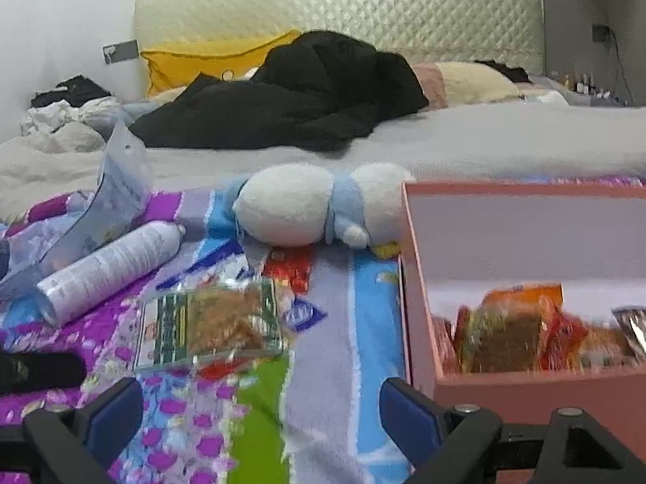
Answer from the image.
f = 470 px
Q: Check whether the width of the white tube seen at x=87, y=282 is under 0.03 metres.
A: No.
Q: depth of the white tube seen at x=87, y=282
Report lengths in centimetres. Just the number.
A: 51
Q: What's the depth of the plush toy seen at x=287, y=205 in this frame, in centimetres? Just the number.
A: 54
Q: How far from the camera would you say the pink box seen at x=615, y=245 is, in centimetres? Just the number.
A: 42
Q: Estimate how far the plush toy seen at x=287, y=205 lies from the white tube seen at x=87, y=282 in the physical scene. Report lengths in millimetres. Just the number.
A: 247
